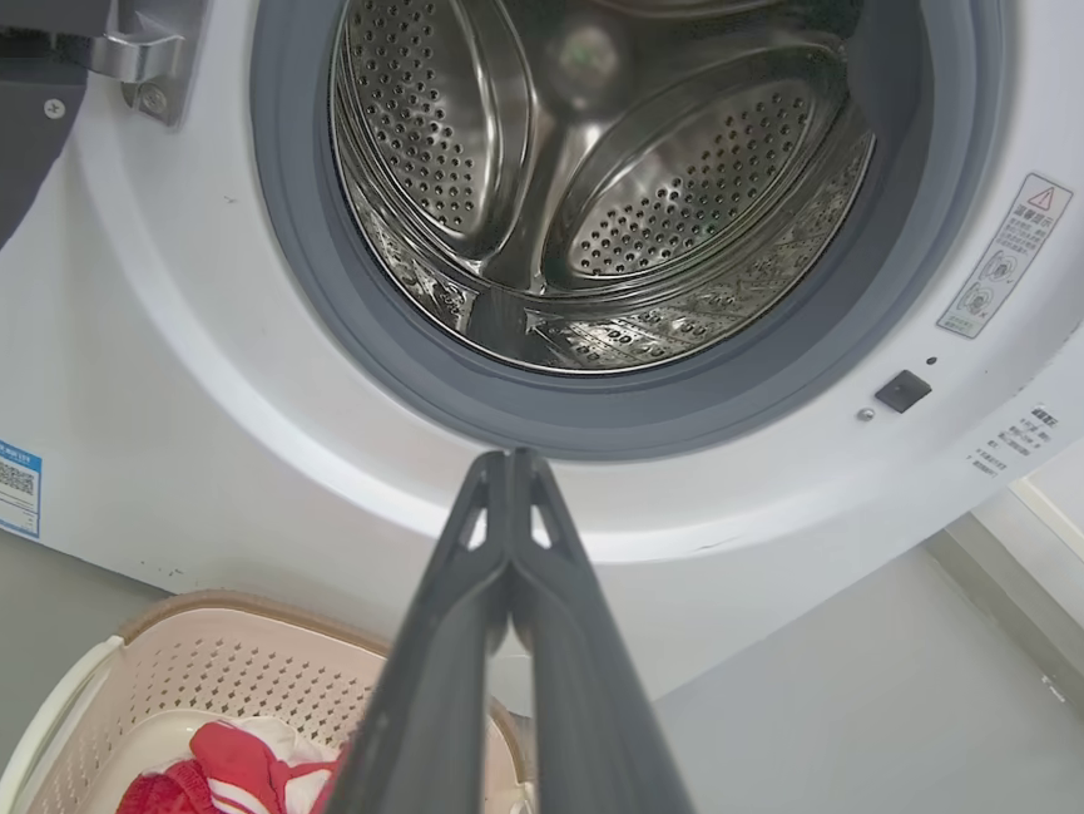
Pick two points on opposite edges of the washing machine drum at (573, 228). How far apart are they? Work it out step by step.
Actual span: about 33.7 cm
Opposite edges: (276, 228), (951, 228)
Span in the image = 951 - 276 = 675 px
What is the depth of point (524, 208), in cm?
69.6
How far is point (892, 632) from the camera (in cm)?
114.5
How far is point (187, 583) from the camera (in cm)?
50.6
